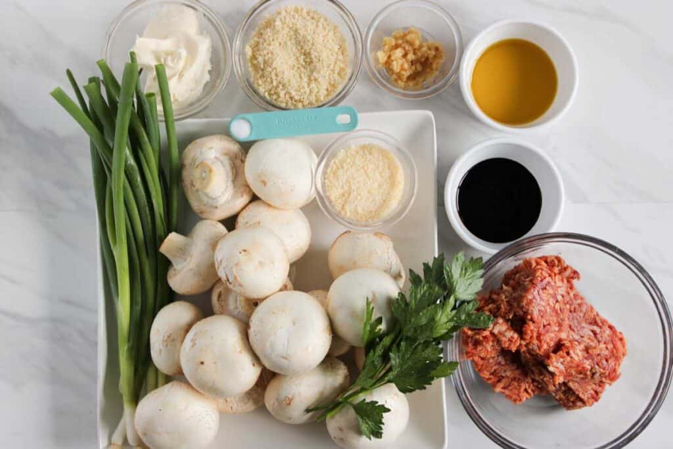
<question>What is the true length of the teal measuring spoon near 292,123, not its size in pixels? Use centimeters. Use a full sentence.</question>
<answer>At its longest, the teal measuring spoon near 292,123 measures roughly 8.3 cm.</answer>
<question>Give your best guess for how wide the teal measuring spoon near 292,123 is. Use centimeters. Use a full sentence.</question>
<answer>Edge to edge, the teal measuring spoon near 292,123 spans 1.6 cm.</answer>
<question>Is the grated parmesan cheese in bowl near 365,180 small enough across to fit a 3.2 cm opening?</question>
<answer>no</answer>
<question>What's the distance between the small glass bowl near 384,144 and the white ceramic bowl near 525,160? Use centimeters. Use a full sentence.</question>
<answer>The straight-line distance between the small glass bowl near 384,144 and the white ceramic bowl near 525,160 is 9.5 cm.</answer>
<question>Give your best guess for how wide the fresh parsley sprig near 413,337 is. Use centimeters. Use a full sentence.</question>
<answer>The real width of the fresh parsley sprig near 413,337 is roughly 6.7 cm.</answer>
<question>Taking depth into account, what's the distance between the fresh parsley sprig near 413,337 and the white button mushroom near 305,391? Use centimeters. Use a full sentence.</question>
<answer>The segment joining the fresh parsley sprig near 413,337 and the white button mushroom near 305,391 has a length of 7.6 cm.</answer>
<question>Work out how far the white ceramic bowl near 525,160 is from the camera's viewpoint. Use centimeters. Use a full sentence.</question>
<answer>From the lens, the white ceramic bowl near 525,160 is about 67.7 cm away.</answer>
<question>Would a 12 cm slot accommodate the small glass bowl near 384,144 widthwise?</question>
<answer>yes</answer>
